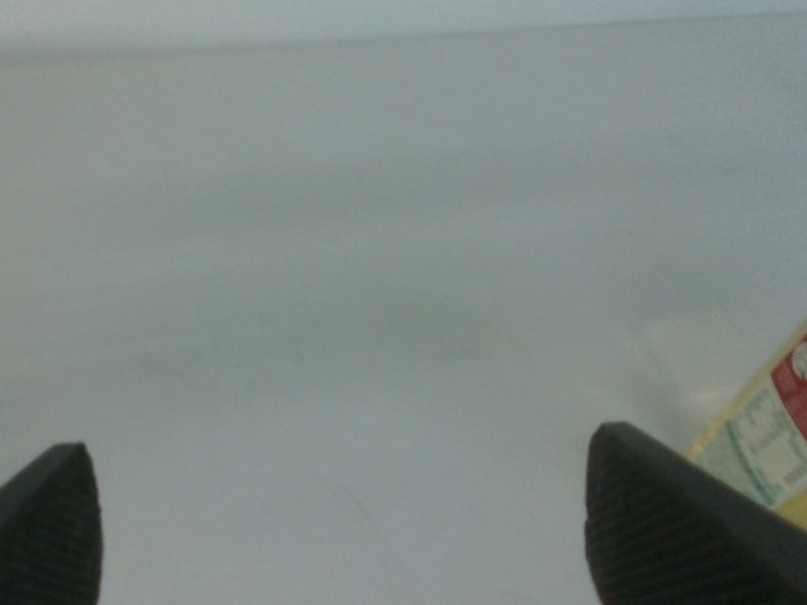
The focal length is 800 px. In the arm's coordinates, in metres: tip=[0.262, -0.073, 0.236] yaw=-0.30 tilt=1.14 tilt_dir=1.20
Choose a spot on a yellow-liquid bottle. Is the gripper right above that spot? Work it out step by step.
Yellow-liquid bottle: pixel (793, 444)
Going straight down, the gripper lands: below the image
Error right in the image ≈ 0.183 m
Error up in the image ≈ 0.093 m
Image right, in the arm's axes = (cos(yaw), sin(yaw)) = (cos(-0.30), sin(-0.30)) = (0.955, -0.296)
Image up, in the arm's axes = (-sin(yaw), cos(yaw)) = (0.296, 0.955)
Move = error right * image right + error up * image up = 0.183 * (0.955, -0.296) + 0.093 * (0.296, 0.955) = (0.202, 0.035) m
New position = tip + move = (0.262, -0.073) + (0.202, 0.035) = (0.464, -0.038) m
Length of the move = sqrt(0.202^2 + 0.035^2) = 0.205 m
Lined up (within 0.02 m)? 0.205 >= 0.02, so no
